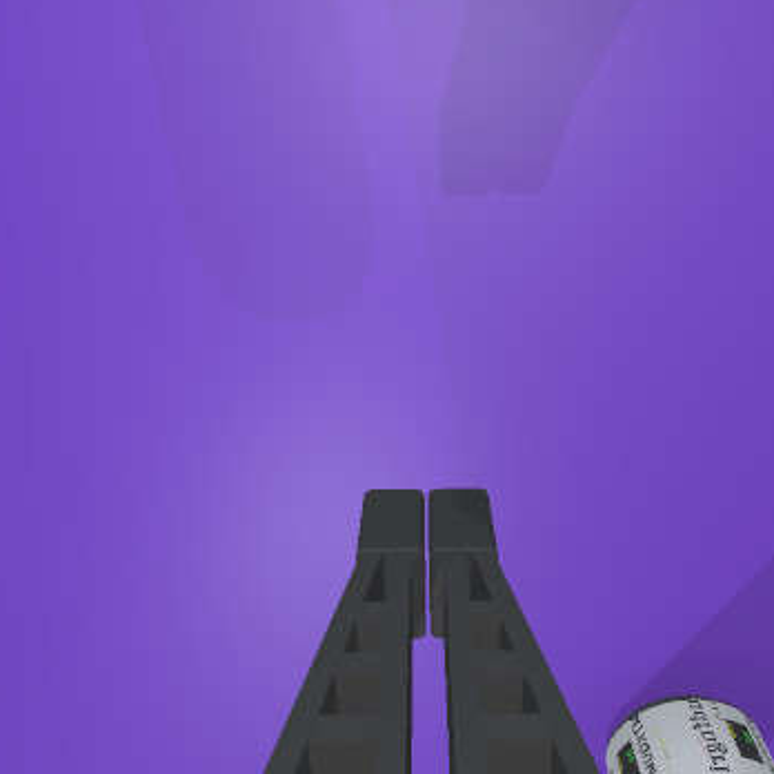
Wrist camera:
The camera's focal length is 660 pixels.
Point x=85, y=488: how far in front of the fingers, along the direction the hand points? Reply in plain English.
65 millimetres ahead.

What's the horizontal offset of point x=1, y=216 from the tool tip in this view? Reply in plain English.
Close to 105 millimetres to the left.

Along the approach vector, what's the offset from the TCP to point x=699, y=161? Reply in plain English.
62 millimetres forward.

Which way is point x=85, y=488 from the fingertips, left or right, and how far? Reply in plain English.
Should be 100 millimetres to the left.

Which direction and how far sideways to align the fingertips with point x=699, y=161? Reply in plain English.
Close to 64 millimetres to the right.

wrist camera vertical offset from the gripper's centerline to point x=699, y=161
Reply in plain English.
Just 58 millimetres up.

